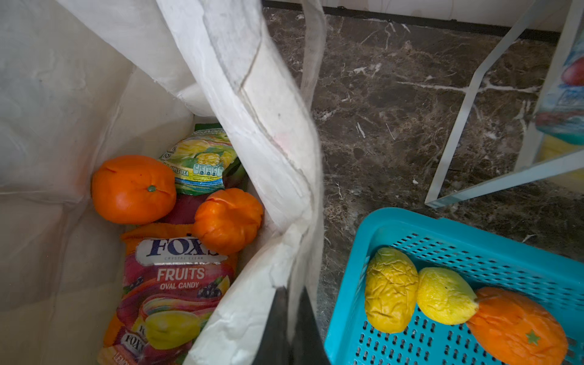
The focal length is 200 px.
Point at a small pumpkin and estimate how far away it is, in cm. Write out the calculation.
Pixel: (227, 220)
Edges: (206, 199), (251, 241)
Span in pixels = √((251 − 206)² + (241 − 199)²) = 62 px
Actual span ≈ 6.0 cm
Distance = focal length × actual span ÷ span in pixels = 200 × 6.0 ÷ 62 = 19.4 cm
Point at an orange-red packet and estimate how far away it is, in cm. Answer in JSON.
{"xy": [173, 284], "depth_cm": 18.0}
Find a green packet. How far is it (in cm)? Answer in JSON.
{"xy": [202, 161], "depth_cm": 22.7}
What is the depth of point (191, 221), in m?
0.22
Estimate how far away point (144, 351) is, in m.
0.17
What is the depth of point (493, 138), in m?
0.28
